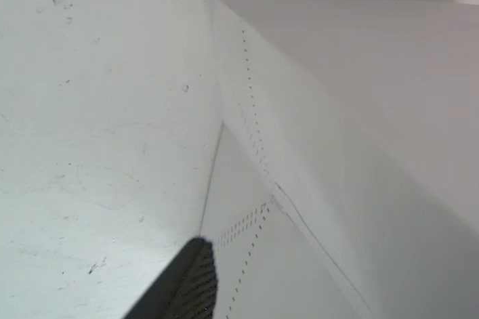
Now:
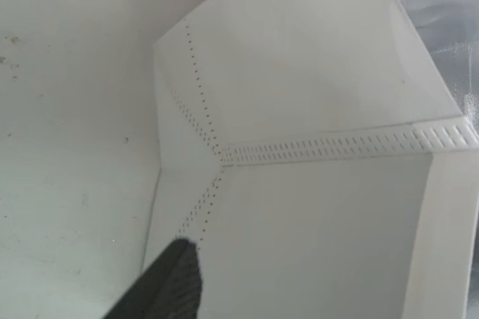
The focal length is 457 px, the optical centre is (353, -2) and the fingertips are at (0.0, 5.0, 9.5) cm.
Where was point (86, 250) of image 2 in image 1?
[148, 199]
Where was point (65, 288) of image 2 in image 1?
[129, 233]
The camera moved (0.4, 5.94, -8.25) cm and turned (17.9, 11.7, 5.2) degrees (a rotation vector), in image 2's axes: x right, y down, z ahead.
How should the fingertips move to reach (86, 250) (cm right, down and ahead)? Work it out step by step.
Match in image 1: (148, 199)
Lens distortion: small
Corrected for the turn = (148, 199) rotated by (-17.9, -11.7, -5.2) degrees = (-16, 488)
Parallax in y = 488 - 250 = 238 px
Pixels from centre = 488 - (-2) = 490 px
Depth = (focal length · move down - pixels from centre · move ahead) / parallax = (457 · 5.94 - 490 · (-8.25)) / 238 = (2714.58 - (-4042.5)) / 238 = 6757.08 / 238 = 28.4 cm
Right of the camera ≈ -16.6 cm
Down from the camera ≈ 14.7 cm
Offset = (right, down, depth) - fingertips = (-16.6, 14.7, 28.4) - (0.0, 5.0, 9.5) = (-16.6, 9.7, 18.9) cm
Is that point where the fingertips would close? no
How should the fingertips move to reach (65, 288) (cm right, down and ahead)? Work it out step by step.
Match in image 1: (129, 233)
Lens distortion: small
Corrected for the turn = (129, 233) rotated by (-17.9, -11.7, -5.2) degrees = (-54, 560)
Parallax in y = 560 - 288 = 272 px
Pixels from centre = 560 - (-2) = 562 px
Depth = (focal length · move down - pixels from centre · move ahead) / parallax = (457 · 5.94 - 562 · (-8.25)) / 272 = (2714.58 - (-4636.5)) / 272 = 7351.08 / 272 = 27.0 cm
Right of the camera ≈ -17.0 cm
Down from the camera ≈ 16.1 cm
Offset = (right, down, depth) - fingertips = (-17.0, 16.1, 27.0) - (0.0, 5.0, 9.5) = (-17.0, 11.1, 17.5) cm
Is that point where the fingertips would close? no
